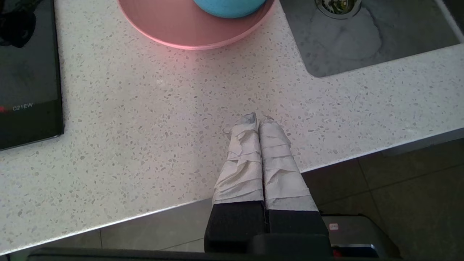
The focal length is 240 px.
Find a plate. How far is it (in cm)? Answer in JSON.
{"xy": [174, 25], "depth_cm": 29.7}
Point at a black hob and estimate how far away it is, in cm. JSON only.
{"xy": [28, 72], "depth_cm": 27.9}
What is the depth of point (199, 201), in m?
0.247
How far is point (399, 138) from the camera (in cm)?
26.0
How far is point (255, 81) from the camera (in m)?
0.280
